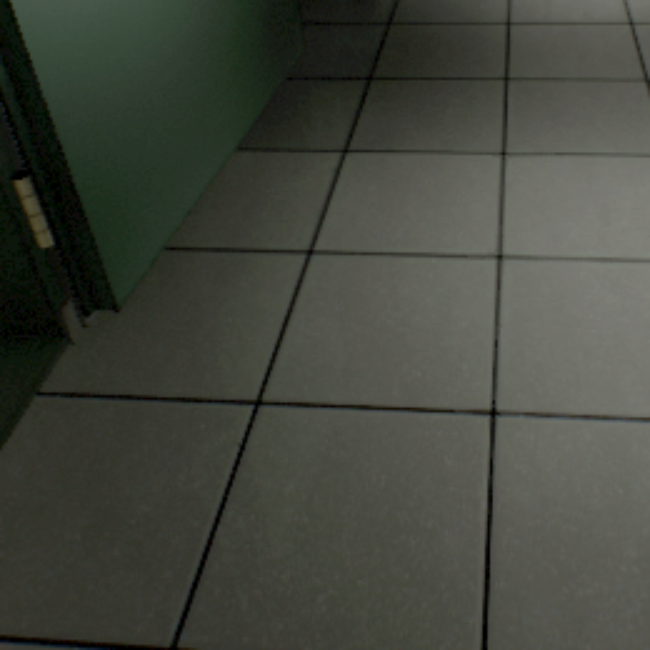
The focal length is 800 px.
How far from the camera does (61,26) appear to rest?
5.37ft

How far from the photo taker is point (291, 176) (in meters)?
2.43

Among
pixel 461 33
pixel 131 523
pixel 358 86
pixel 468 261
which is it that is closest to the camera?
pixel 131 523

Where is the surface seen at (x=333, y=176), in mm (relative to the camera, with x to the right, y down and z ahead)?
(32, -461, 2398)

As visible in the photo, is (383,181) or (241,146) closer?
(383,181)

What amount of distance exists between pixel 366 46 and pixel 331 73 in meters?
0.26

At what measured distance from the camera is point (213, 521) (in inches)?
64.1

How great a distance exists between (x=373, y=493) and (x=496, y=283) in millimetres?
636

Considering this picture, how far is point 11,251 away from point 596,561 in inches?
52.6

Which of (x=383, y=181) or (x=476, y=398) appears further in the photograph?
(x=383, y=181)

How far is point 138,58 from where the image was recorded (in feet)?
6.30

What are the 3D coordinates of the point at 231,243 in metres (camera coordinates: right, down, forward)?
(-0.24, -0.24, 2.22)

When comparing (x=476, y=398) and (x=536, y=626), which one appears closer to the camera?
(x=536, y=626)

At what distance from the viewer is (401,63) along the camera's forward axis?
9.49ft

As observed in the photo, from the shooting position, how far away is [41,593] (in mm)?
1583

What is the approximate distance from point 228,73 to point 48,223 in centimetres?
83

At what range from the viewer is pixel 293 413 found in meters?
1.78

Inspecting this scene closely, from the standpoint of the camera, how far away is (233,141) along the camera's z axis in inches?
98.0

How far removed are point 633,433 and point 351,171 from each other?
3.89 ft

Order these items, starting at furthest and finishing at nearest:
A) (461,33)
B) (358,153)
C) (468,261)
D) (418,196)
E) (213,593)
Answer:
(461,33) → (358,153) → (418,196) → (468,261) → (213,593)

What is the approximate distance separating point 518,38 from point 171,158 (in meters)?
1.57

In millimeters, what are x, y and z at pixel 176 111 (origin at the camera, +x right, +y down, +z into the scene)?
(-387, -578, 2127)

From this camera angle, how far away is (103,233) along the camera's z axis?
1.91 m
